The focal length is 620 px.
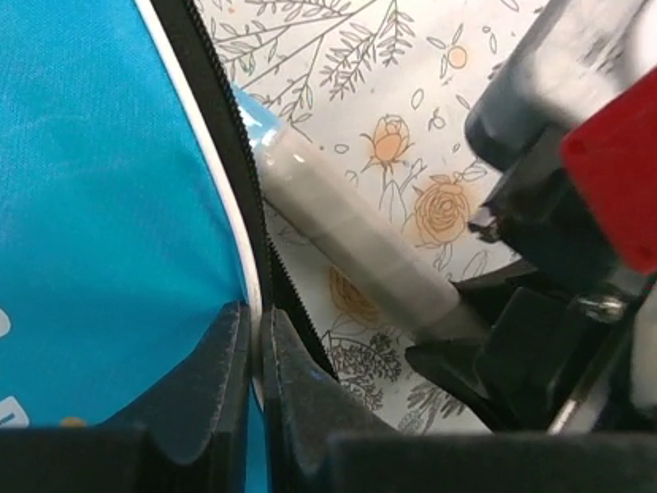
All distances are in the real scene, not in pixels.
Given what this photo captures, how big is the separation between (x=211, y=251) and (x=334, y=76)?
0.442ft

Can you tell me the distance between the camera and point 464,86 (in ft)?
0.876

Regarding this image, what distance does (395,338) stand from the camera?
0.881 ft

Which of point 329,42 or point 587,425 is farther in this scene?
point 329,42

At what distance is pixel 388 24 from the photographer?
251 millimetres

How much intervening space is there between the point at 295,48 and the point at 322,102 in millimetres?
23

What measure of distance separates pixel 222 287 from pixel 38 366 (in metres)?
0.050

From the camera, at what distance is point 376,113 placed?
0.254 meters

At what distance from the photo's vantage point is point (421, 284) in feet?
0.731

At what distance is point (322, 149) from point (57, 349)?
13.8 centimetres

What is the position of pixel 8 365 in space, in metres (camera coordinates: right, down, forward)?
(-0.076, 0.028, 0.141)

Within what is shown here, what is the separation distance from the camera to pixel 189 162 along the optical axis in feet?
0.409

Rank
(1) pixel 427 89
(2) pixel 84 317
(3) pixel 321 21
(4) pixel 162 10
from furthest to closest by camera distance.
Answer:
(1) pixel 427 89
(3) pixel 321 21
(2) pixel 84 317
(4) pixel 162 10

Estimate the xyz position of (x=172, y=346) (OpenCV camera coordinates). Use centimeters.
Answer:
(-3.6, 2.3, 13.9)

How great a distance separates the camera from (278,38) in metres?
0.234

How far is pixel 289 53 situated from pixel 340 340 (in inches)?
4.56

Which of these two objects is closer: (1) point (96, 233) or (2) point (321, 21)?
(1) point (96, 233)

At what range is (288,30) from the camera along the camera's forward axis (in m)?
0.235

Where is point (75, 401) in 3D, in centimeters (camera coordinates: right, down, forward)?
(-6.1, 3.7, 14.4)

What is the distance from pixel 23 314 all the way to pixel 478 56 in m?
0.210

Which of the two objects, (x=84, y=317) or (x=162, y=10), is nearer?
(x=162, y=10)

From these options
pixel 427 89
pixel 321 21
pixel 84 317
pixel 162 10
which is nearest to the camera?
pixel 162 10

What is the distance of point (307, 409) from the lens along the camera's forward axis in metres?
0.087
